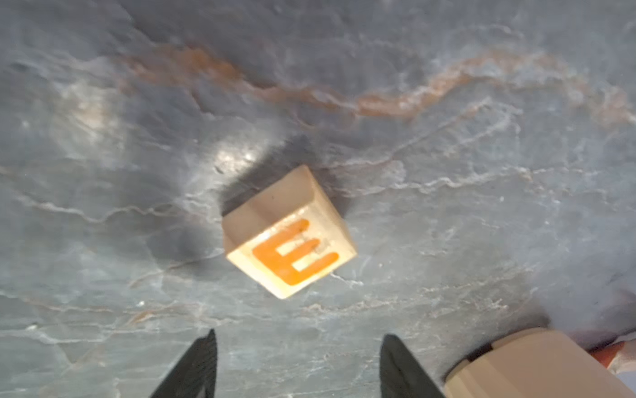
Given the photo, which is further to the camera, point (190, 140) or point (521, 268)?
point (521, 268)

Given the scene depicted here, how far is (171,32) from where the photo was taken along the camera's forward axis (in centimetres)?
5.6

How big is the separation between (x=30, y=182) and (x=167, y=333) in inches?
2.95

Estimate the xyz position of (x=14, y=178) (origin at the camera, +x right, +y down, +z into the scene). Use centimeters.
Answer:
(-7.0, -0.4, 6.3)

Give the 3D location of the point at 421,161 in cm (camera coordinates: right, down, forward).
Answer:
(3.3, -1.2, 10.2)

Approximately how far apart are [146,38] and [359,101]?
0.051 m

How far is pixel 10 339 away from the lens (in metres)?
0.093

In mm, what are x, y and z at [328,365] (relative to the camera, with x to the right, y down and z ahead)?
(5, 90, 183)

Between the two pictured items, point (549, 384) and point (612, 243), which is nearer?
point (612, 243)

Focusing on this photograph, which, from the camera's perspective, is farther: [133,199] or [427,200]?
[427,200]

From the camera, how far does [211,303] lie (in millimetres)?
114

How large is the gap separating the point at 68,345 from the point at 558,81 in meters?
0.183

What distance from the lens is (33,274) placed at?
81 millimetres

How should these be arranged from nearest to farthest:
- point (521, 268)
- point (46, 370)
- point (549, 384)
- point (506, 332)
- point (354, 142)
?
point (354, 142) < point (46, 370) < point (521, 268) < point (549, 384) < point (506, 332)

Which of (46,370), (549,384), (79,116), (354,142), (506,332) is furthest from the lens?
(506,332)

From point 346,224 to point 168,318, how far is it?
7.4 centimetres

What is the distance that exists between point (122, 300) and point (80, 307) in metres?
0.013

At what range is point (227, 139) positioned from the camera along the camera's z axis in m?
0.074

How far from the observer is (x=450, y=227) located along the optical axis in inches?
5.17

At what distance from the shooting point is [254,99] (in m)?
0.070

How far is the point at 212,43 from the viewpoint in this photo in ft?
0.197

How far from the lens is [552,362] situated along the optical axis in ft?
0.746
